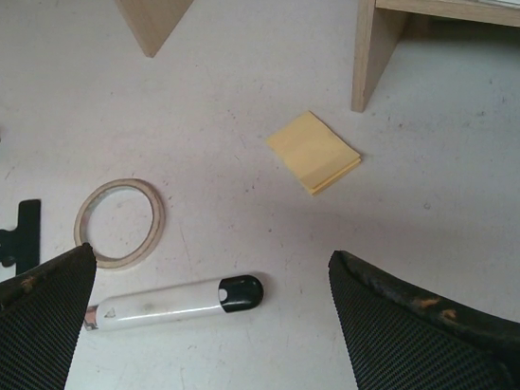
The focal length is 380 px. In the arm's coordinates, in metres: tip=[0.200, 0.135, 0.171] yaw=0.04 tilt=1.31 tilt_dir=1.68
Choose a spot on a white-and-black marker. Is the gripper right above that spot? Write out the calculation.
White-and-black marker: at (232, 294)
Going straight down, the gripper lands at: (271, 319)
Gap right in the picture ≈ -0.027 m
Gap up in the picture ≈ 0.017 m
Picture right, in the arm's axes = (cos(yaw), sin(yaw)) = (cos(0.04), sin(0.04)) = (0.999, 0.040)
Picture up, in the arm's axes = (-sin(yaw), cos(yaw)) = (-0.040, 0.999)
Move = gap right × picture right + gap up × picture up = -0.027 × (0.999, 0.040) + 0.017 × (-0.040, 0.999) = (-0.028, 0.016) m
New position = tip + move = (0.200, 0.135) + (-0.028, 0.016) = (0.172, 0.151) m
Distance to move = √((-0.028)² + 0.016²) = 0.032 m
Lined up (within 0.02 m)? 0.032 ≥ 0.02, so no
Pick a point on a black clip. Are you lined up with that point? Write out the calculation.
Black clip: at (18, 246)
Going straight down, the gripper lands at: (271, 319)
Gap right in the picture ≈ -0.251 m
Gap up in the picture ≈ 0.078 m
Picture right, in the arm's axes = (cos(yaw), sin(yaw)) = (cos(0.04), sin(0.04)) = (0.999, 0.040)
Picture up, in the arm's axes = (-sin(yaw), cos(yaw)) = (-0.040, 0.999)
Move = gap right × picture right + gap up × picture up = -0.251 × (0.999, 0.040) + 0.078 × (-0.040, 0.999) = (-0.254, 0.068) m
New position = tip + move = (0.200, 0.135) + (-0.254, 0.068) = (-0.054, 0.203) m
Distance to move = √((-0.254)² + 0.068²) = 0.263 m
Lined up (within 0.02 m)? 0.263 ≥ 0.02, so no
